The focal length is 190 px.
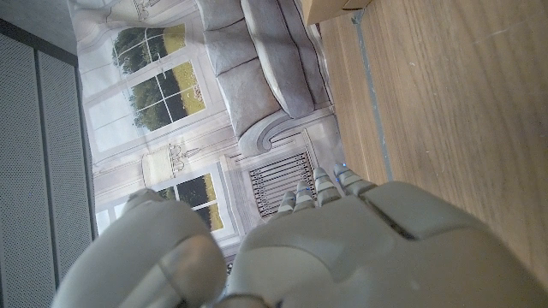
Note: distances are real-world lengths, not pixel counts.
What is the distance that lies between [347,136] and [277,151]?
20.1 centimetres

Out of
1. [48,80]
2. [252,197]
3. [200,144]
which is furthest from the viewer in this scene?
[48,80]

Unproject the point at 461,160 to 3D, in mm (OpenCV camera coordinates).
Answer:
(156, 1, 155)

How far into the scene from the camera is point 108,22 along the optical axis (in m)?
0.685

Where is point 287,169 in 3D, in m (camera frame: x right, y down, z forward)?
(0.052, 0.029, 0.575)

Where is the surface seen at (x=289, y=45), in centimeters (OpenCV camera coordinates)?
(6.1, -32.3, 58.9)

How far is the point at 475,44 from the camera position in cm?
12.8

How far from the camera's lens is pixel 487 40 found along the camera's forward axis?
120mm

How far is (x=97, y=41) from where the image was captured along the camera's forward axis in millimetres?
693

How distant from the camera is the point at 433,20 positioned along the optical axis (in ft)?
0.518

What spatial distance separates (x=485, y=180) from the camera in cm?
13.8

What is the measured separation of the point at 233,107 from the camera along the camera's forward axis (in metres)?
0.610

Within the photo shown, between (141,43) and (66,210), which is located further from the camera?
(66,210)

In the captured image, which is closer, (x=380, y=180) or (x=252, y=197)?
(x=380, y=180)

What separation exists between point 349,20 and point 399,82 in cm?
18.5

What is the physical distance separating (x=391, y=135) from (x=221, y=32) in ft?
2.061

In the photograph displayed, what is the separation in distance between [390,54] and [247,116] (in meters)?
0.433

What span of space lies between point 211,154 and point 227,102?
0.533ft

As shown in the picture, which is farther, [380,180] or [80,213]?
[80,213]

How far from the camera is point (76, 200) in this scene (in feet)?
3.767

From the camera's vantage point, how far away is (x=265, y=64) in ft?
1.894

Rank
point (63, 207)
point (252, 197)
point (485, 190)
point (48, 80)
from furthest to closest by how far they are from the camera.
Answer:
1. point (48, 80)
2. point (63, 207)
3. point (252, 197)
4. point (485, 190)

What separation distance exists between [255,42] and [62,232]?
1388 mm
